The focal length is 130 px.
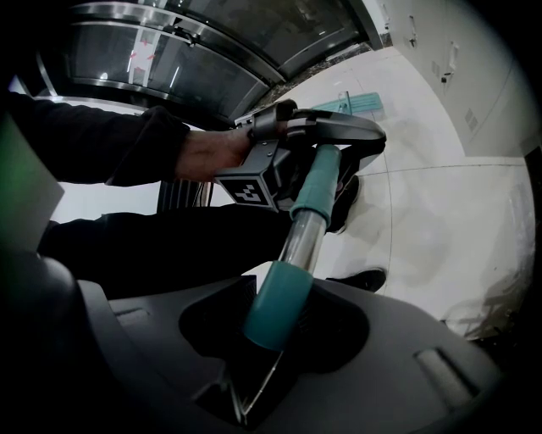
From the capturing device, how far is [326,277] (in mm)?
579

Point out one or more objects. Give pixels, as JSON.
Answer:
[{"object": "teal end grip", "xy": [275, 304]}]
